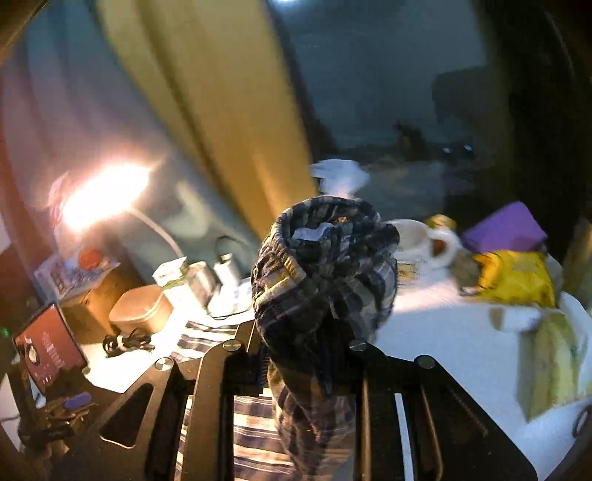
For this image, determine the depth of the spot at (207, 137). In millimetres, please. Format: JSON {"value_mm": 302}
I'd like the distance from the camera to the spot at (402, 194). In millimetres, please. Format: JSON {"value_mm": 473}
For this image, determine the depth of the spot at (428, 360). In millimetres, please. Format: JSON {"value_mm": 61}
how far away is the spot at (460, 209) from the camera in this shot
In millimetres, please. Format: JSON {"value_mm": 458}
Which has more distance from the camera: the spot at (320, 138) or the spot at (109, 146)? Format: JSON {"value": "spot at (320, 138)"}
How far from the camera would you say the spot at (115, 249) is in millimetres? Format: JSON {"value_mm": 448}
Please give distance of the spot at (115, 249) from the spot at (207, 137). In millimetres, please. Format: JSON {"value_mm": 392}
